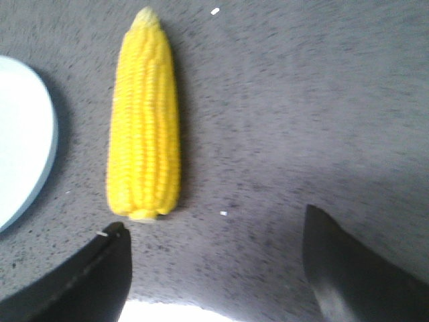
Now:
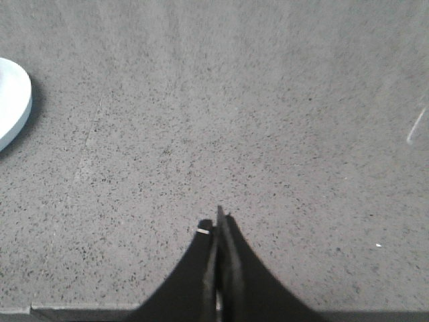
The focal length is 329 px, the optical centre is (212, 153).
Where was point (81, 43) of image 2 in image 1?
[103, 15]
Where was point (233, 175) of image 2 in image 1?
hidden
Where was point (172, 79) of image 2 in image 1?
[229, 76]
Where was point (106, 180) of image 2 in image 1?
[161, 245]
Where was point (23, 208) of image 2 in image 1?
hidden
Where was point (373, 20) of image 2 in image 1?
out of view
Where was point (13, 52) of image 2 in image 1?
[23, 36]
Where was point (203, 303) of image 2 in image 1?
on the gripper
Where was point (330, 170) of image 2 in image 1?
out of view
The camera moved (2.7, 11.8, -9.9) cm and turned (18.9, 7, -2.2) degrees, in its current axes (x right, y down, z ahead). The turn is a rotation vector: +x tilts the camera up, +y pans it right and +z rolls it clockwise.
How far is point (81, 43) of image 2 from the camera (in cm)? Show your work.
In image 1: (103, 15)
Lens distortion: small
Without the rotation = (103, 15) rotated by (-18.9, -7, 2.2) degrees = (70, 123)
Disparity in y = 123 - 43 = 80 px
Pixels from centre = 123 - 153 = -30 px
Depth = (focal length · move down - pixels from centre · move ahead) / disparity = (329 · 11.8 - (-30) · (-9.9)) / 80 = (3882.2 - 297) / 80 = 3585.2 / 80 = 44.8 cm
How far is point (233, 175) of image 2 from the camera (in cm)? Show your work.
In image 1: hidden, so can't triangulate
Depth by eye ≈ 30.6 cm
